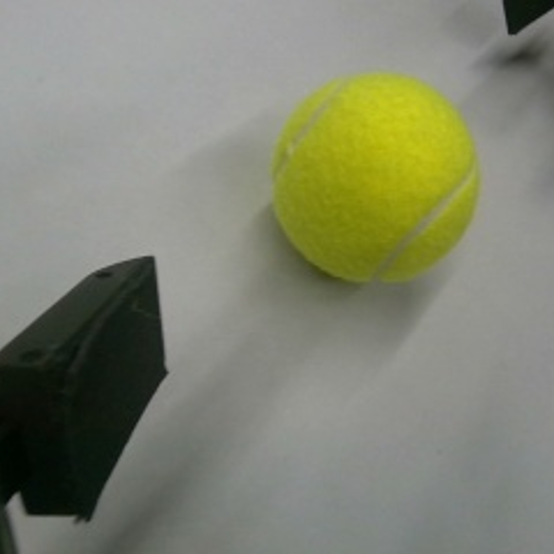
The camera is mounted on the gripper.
Measured across, the yellow tennis ball at 377,171 comes to 6 centimeters.
The distance from the camera to the yellow tennis ball at 377,171 is 13 centimeters.
